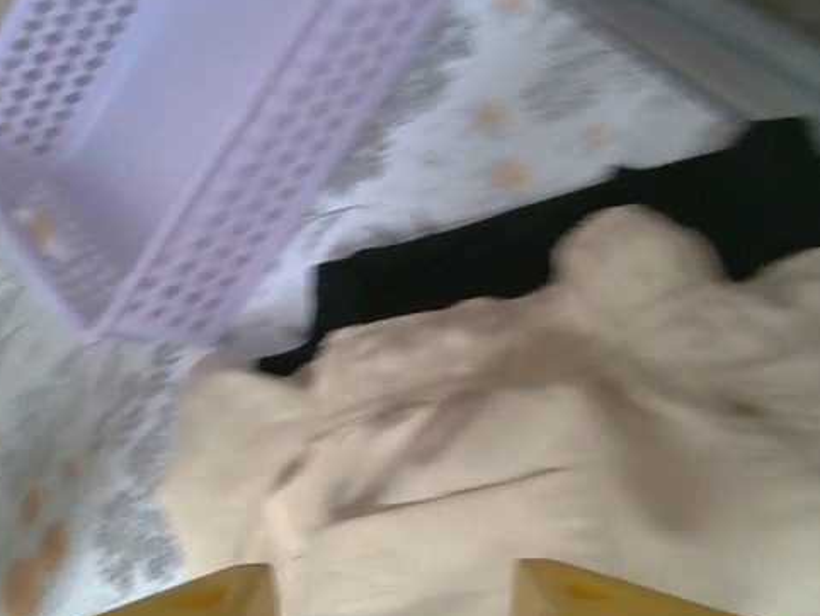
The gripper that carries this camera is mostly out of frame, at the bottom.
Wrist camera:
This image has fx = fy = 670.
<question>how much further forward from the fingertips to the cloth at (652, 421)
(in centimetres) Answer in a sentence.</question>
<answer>Moving straight along its axis, the tool tip reaches the level of the cloth at (652, 421) after 7.9 centimeters.</answer>
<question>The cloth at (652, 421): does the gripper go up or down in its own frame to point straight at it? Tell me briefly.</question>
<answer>It's down.</answer>
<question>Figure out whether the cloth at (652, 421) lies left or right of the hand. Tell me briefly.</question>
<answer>The cloth at (652, 421) is positioned to the gripper's right.</answer>
